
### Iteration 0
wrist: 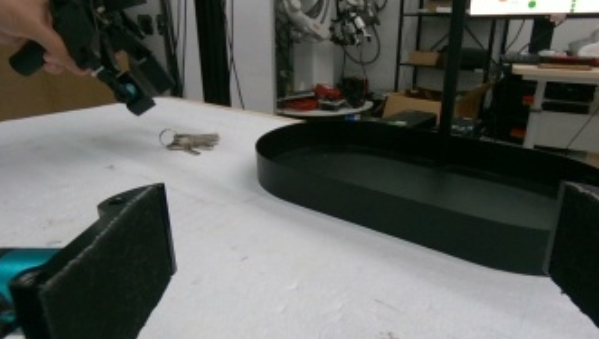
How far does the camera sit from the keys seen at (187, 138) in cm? 46.1
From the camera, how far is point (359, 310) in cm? 19.3

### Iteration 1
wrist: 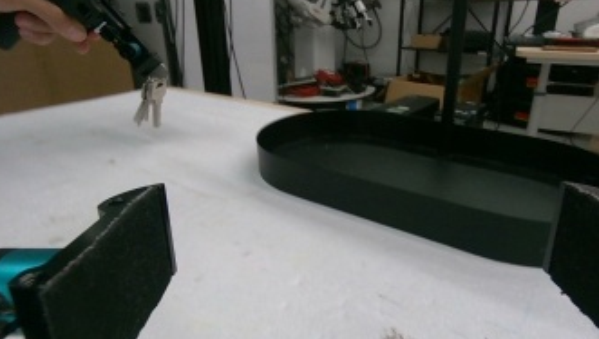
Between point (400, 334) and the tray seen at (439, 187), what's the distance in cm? 16.2
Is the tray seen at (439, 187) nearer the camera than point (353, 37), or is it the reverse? tray seen at (439, 187)
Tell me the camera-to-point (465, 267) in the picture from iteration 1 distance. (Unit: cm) 21.7
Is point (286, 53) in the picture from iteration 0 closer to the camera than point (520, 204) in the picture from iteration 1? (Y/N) N.
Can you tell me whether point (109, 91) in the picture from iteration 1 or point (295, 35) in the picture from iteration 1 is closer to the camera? point (109, 91) in the picture from iteration 1
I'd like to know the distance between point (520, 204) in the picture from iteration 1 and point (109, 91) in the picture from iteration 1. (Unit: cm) 205.2
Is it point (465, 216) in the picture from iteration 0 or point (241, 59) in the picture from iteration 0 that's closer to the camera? point (465, 216) in the picture from iteration 0
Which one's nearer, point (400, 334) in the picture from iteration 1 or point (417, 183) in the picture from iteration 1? point (400, 334) in the picture from iteration 1
